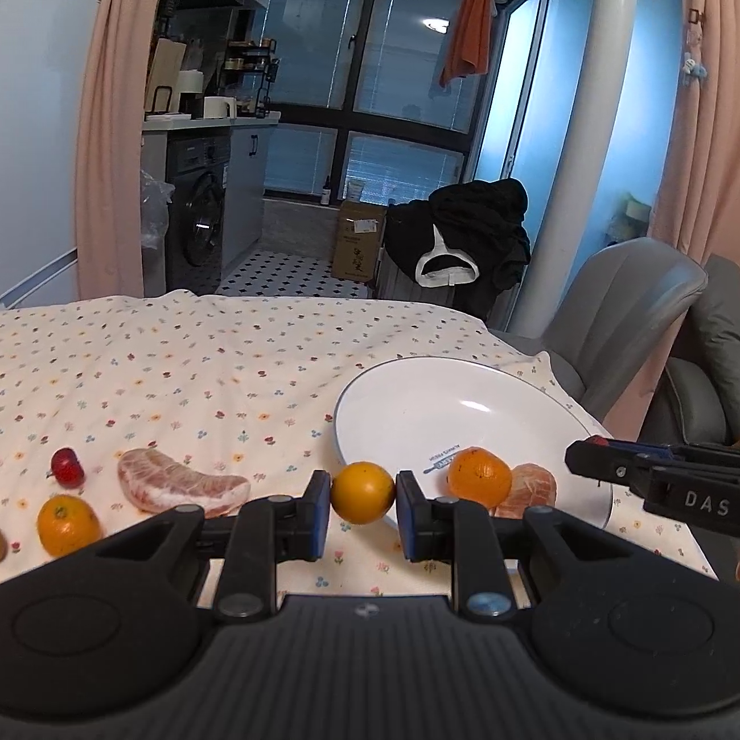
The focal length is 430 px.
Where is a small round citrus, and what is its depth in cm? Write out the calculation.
Pixel: (362, 493)
Edges: (362, 461), (362, 524)
Apparent size = 524 - 461 = 63 px
True size ≈ 2.2 cm
Depth = focal length · true size / apparent size = 430 · 2.2 / 63 = 15.0 cm
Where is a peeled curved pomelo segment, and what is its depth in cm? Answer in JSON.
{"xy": [182, 488], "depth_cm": 22.4}
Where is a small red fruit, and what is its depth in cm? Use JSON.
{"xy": [66, 467], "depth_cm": 21.4}
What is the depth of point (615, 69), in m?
0.792
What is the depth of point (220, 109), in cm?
153.8
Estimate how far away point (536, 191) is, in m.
1.360
